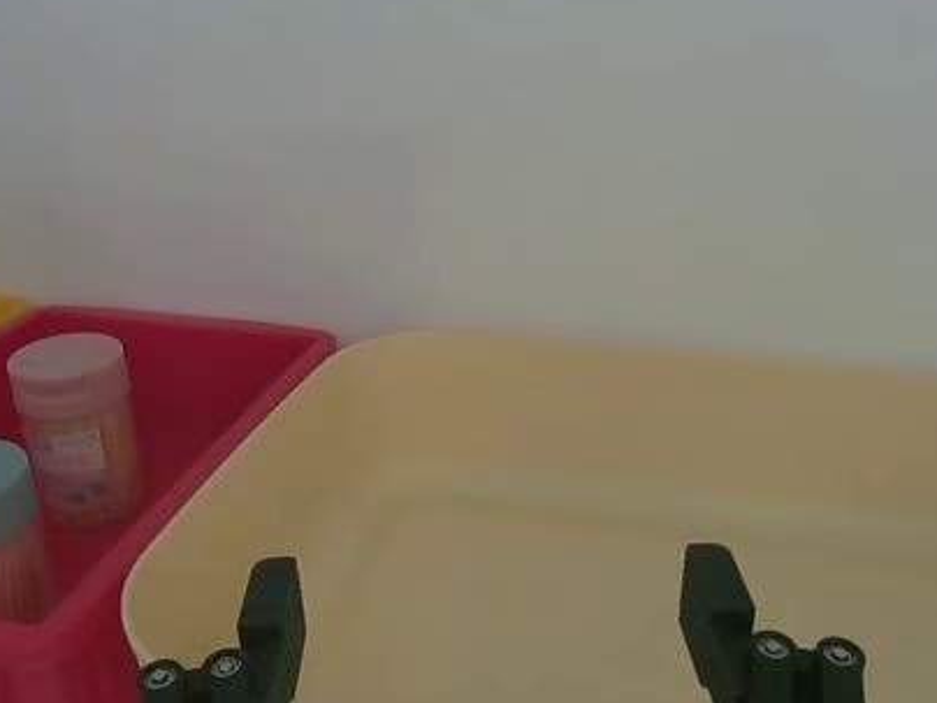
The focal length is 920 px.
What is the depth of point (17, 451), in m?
0.33
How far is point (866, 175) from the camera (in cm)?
38.3
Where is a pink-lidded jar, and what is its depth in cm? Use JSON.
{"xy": [68, 377], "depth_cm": 39.2}
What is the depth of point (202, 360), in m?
0.48
